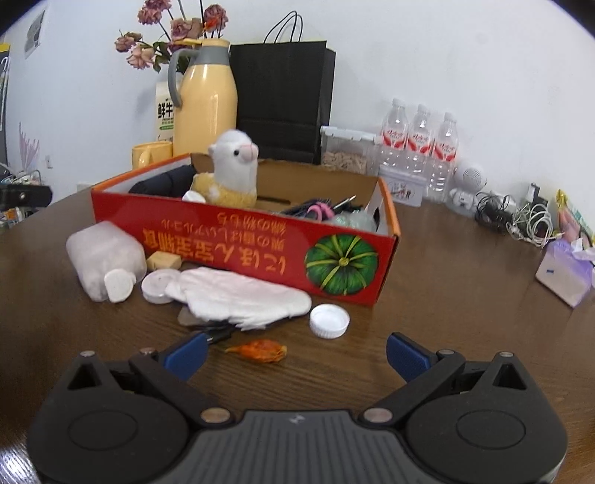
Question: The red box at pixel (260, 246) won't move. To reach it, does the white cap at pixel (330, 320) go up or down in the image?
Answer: up

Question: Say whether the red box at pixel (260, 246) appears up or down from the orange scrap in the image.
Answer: up

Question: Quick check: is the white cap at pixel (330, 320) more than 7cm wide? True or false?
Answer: false

